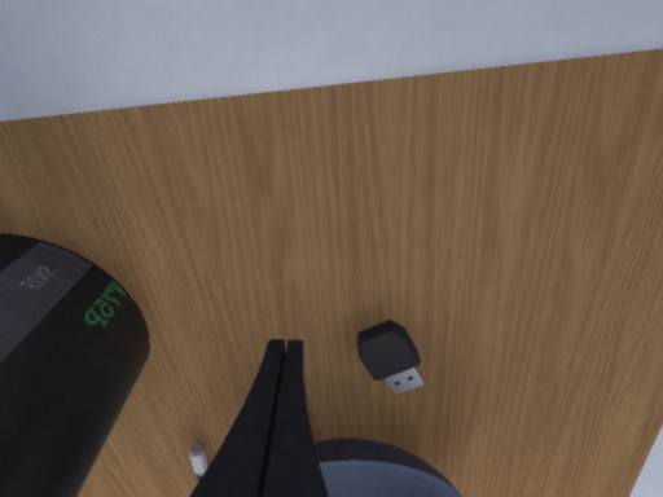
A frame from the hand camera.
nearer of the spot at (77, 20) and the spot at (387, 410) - The spot at (77, 20).
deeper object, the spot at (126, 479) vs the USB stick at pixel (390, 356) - The spot at (126, 479).
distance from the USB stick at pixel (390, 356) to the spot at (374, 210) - 54mm.
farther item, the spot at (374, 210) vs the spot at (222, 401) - The spot at (222, 401).
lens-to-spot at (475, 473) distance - 192mm.
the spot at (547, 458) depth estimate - 187mm.
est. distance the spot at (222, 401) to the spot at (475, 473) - 125mm.
